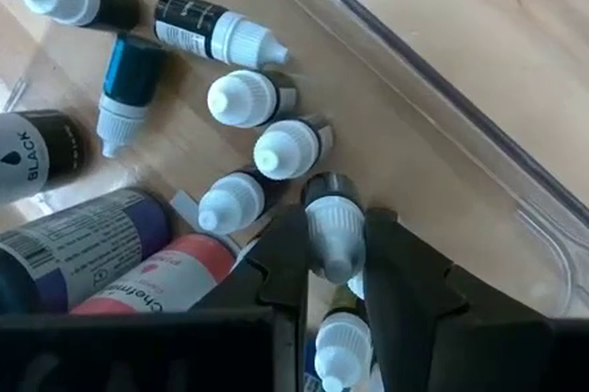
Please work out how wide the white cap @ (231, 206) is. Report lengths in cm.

2.1cm

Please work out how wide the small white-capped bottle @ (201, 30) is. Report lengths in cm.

1.7cm

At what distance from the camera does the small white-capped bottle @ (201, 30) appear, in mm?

145mm

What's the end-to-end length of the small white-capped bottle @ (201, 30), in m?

0.048m

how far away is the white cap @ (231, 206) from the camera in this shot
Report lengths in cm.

12.4cm

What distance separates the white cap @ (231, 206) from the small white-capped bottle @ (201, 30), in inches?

2.5in

